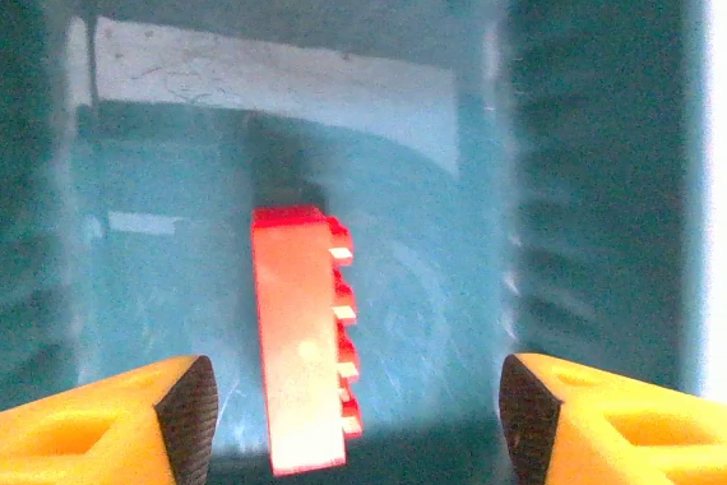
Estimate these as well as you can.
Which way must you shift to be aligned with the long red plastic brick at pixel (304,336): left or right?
left
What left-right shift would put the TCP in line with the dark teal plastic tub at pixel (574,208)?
right by 60 millimetres
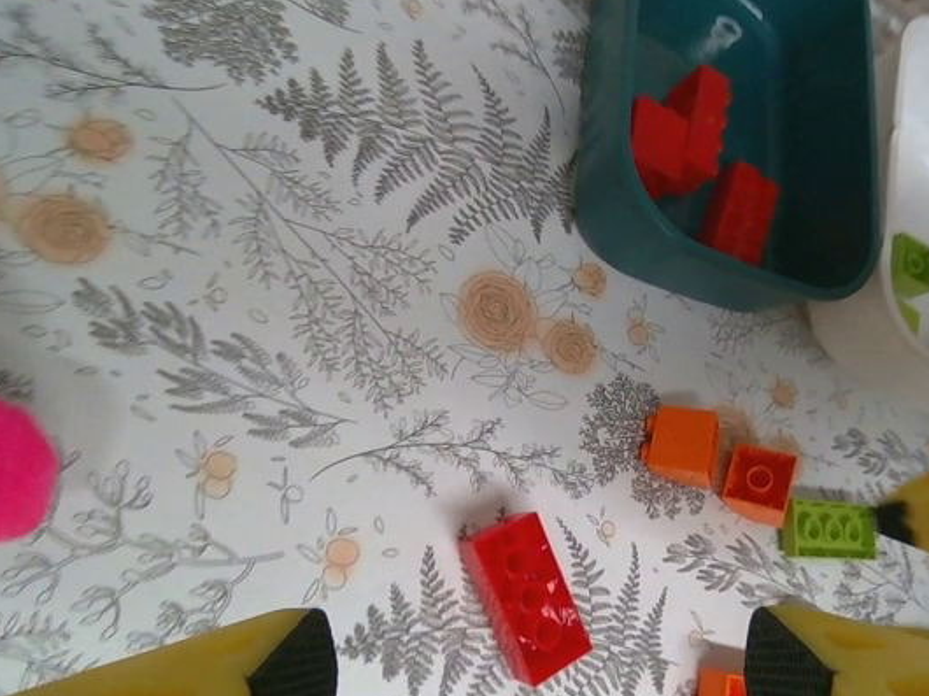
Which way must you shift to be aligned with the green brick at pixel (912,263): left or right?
right
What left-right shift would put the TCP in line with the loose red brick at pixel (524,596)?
left by 4 millimetres
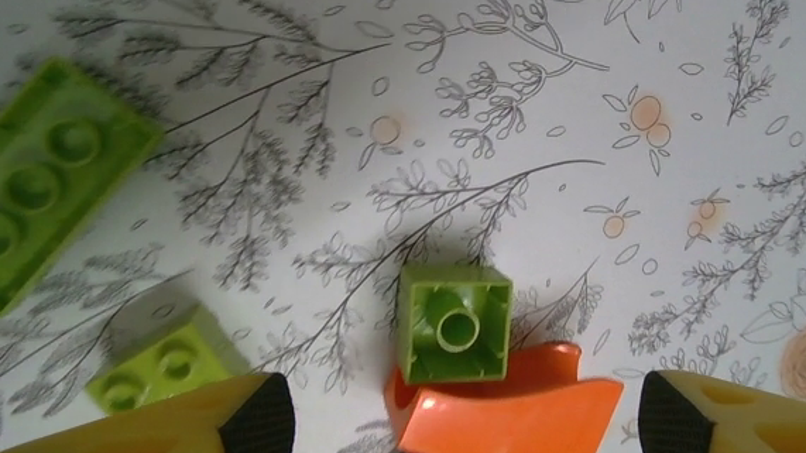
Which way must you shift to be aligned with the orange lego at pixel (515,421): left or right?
right
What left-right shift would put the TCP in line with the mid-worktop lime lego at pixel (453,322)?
left by 3 millimetres
